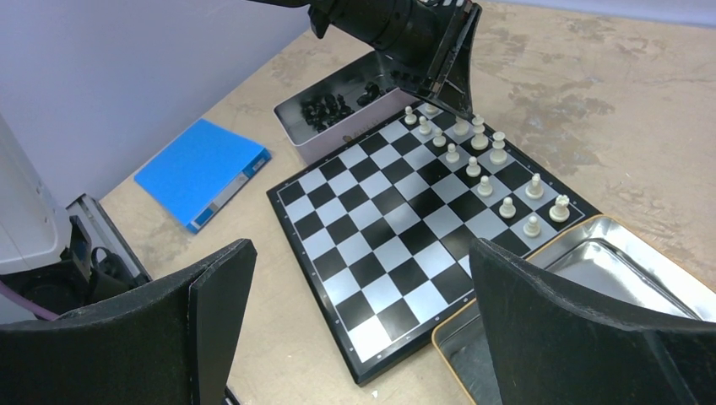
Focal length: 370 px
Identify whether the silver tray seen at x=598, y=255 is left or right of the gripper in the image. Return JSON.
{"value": "right"}
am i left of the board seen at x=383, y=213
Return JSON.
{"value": true}
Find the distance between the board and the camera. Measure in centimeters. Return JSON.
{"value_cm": 42.1}
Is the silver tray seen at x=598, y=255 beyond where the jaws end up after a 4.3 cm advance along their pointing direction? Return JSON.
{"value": true}
